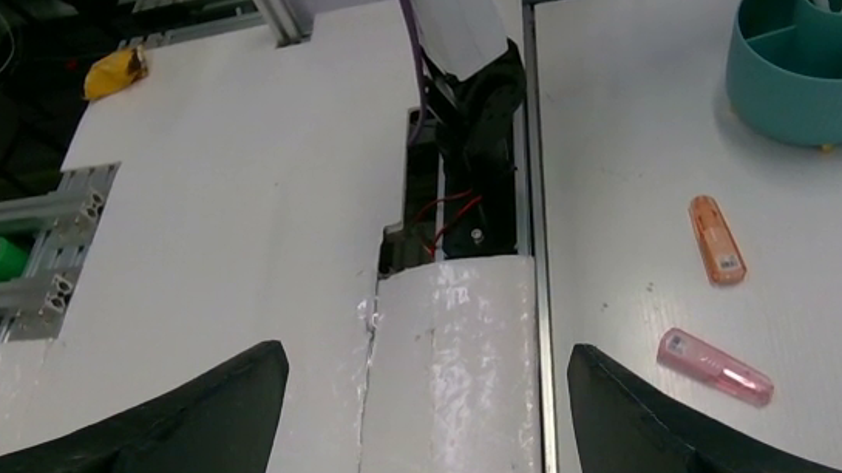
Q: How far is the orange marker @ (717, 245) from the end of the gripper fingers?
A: ~0.421 metres
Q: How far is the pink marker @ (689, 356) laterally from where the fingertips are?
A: Right by 0.189 metres
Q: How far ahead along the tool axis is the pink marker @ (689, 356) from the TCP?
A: ~0.172 metres
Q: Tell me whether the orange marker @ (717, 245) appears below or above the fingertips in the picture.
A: Above
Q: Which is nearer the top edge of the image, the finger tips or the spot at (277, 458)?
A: The finger tips
